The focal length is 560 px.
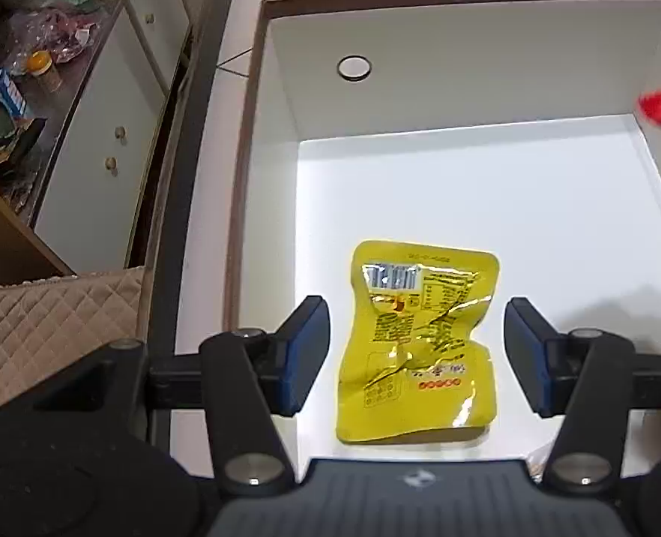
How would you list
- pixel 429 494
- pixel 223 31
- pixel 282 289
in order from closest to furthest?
pixel 429 494 → pixel 282 289 → pixel 223 31

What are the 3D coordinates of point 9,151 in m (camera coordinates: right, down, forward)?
(-0.494, -0.152, 0.736)

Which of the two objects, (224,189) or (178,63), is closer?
(224,189)

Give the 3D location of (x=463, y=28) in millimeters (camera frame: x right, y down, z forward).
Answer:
(73, -134, 285)

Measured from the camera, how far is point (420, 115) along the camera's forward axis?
0.349m

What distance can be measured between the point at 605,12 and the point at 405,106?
5.46 inches

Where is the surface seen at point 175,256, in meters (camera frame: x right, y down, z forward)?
(-0.100, -0.005, 0.350)

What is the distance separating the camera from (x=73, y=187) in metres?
0.905

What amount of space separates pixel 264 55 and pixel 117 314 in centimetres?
53.2

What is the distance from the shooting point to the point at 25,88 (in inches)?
34.28

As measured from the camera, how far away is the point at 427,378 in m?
0.271

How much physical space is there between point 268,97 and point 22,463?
0.242m

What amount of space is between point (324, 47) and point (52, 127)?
74.9 centimetres

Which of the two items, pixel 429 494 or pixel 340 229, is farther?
pixel 340 229

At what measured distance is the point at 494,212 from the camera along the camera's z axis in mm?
328

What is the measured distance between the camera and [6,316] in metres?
0.732

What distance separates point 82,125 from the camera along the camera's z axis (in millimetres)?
926

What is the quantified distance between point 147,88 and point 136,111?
82 millimetres

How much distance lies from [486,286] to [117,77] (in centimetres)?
100.1

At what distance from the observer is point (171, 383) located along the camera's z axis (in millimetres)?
94

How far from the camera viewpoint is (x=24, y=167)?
80.0cm

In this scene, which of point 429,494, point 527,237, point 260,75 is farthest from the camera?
point 527,237

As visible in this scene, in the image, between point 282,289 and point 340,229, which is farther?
point 340,229
